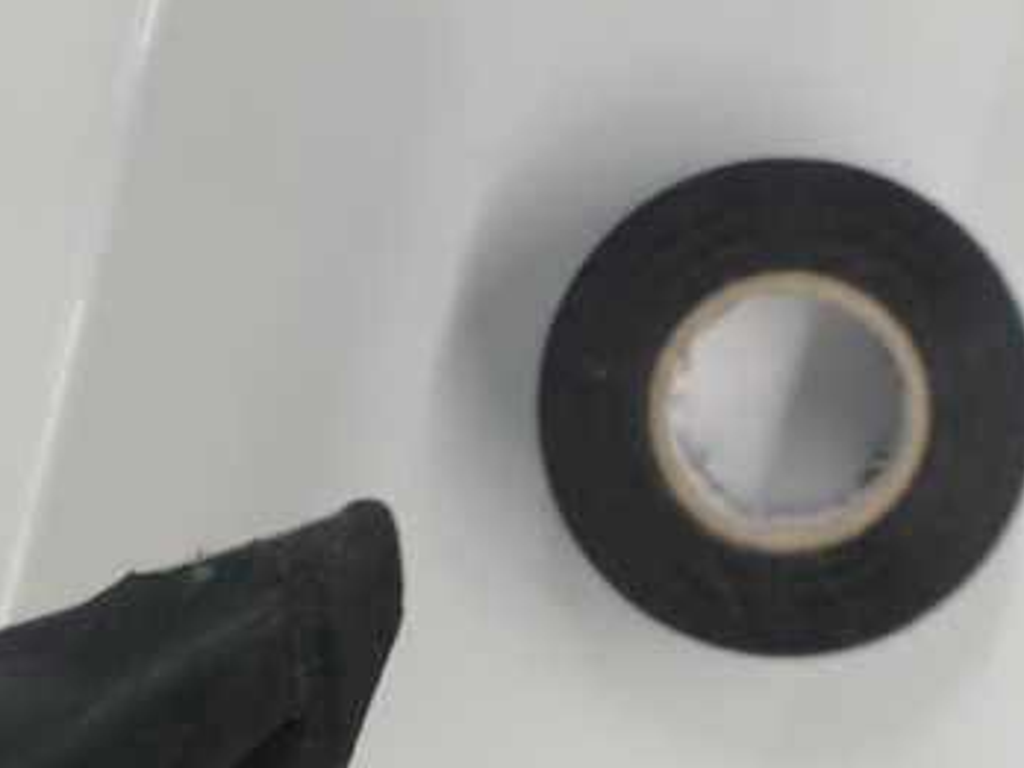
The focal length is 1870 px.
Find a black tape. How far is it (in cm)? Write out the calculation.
Pixel: (728, 225)
Endpoints: (566, 296), (1008, 517)
Size in the image = sqrt((1008 - 566)^2 + (517 - 296)^2) = 494 px
Physical size ≈ 6.4 cm
Distance from the camera = focal length * physical size / size in the image = 1870 * 6.4 / 494 = 24.2 cm
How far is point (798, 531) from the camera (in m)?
0.247
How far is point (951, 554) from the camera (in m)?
0.245
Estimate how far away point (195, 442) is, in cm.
26.4
